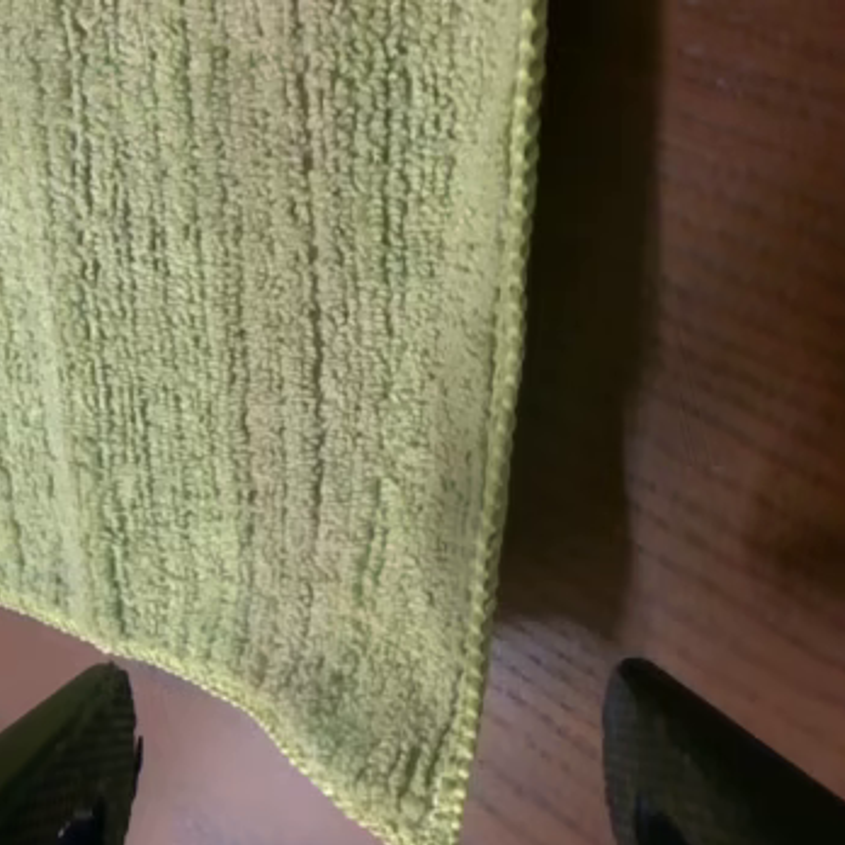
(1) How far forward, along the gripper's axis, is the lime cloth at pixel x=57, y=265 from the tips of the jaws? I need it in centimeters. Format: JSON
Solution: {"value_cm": 7.4}
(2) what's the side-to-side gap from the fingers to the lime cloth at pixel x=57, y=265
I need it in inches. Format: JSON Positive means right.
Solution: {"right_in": -2.2}
